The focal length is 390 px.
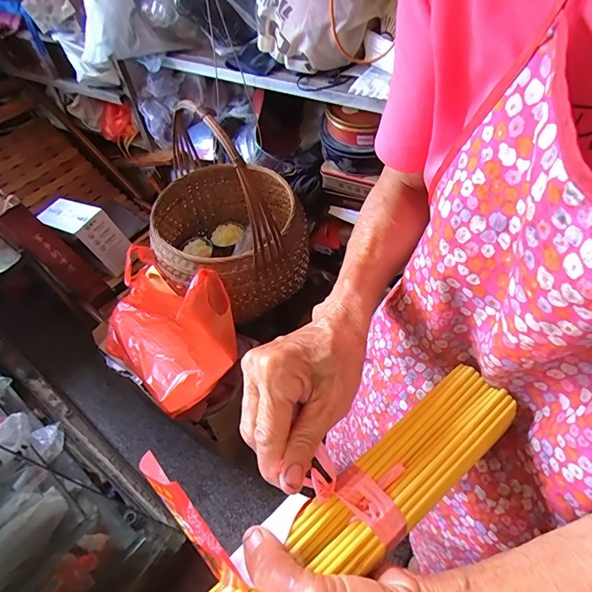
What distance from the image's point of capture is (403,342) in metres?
0.353

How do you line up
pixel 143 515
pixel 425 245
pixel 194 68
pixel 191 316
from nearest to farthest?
1. pixel 425 245
2. pixel 191 316
3. pixel 143 515
4. pixel 194 68

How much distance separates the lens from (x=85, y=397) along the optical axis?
4.541 feet

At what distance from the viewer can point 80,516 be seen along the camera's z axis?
59.8 cm

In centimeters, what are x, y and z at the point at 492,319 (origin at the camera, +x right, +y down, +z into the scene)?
(12.6, 1.5, 24.8)

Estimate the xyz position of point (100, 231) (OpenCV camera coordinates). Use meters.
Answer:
(-0.598, -0.196, 1.186)

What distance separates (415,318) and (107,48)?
1274 mm

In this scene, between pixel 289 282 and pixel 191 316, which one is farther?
pixel 289 282

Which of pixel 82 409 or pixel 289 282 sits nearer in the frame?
pixel 289 282

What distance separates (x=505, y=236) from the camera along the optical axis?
0.710ft

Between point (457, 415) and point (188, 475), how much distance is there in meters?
1.123

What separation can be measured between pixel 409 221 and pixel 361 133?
703 mm

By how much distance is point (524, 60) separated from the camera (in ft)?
0.585

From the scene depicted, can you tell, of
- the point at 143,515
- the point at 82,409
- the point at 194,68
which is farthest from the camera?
the point at 82,409

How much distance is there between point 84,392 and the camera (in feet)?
4.602

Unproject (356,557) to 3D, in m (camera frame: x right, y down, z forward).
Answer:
(0.035, 0.150, 0.223)

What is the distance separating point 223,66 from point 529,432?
1.021 m

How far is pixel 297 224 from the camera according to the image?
3.263 feet

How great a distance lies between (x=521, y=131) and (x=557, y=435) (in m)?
0.186

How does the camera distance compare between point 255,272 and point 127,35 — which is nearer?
point 255,272

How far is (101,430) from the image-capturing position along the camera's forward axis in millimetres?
1298

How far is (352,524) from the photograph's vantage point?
0.238 meters

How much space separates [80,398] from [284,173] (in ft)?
3.451
